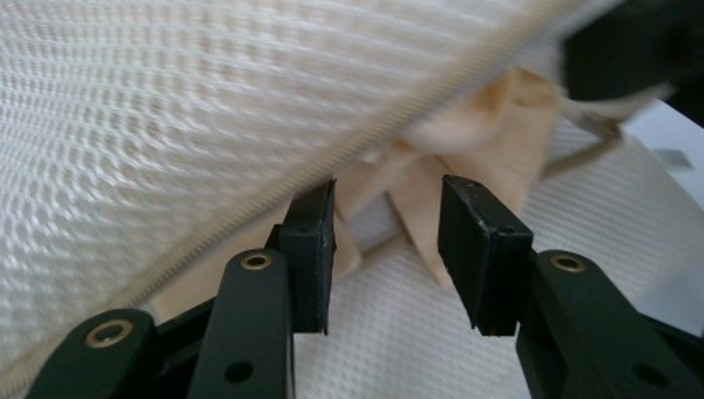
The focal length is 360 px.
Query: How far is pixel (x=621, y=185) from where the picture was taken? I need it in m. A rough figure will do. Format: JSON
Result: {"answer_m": 0.20}
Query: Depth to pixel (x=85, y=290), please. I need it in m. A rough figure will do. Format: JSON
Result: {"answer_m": 0.10}
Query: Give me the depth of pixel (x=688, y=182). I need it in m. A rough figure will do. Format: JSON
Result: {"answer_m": 0.22}
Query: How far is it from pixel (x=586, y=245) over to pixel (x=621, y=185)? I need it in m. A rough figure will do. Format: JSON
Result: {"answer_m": 0.05}
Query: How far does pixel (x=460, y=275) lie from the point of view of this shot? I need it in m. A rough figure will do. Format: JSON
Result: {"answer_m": 0.09}
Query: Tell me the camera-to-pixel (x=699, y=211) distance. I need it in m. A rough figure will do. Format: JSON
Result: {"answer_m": 0.21}
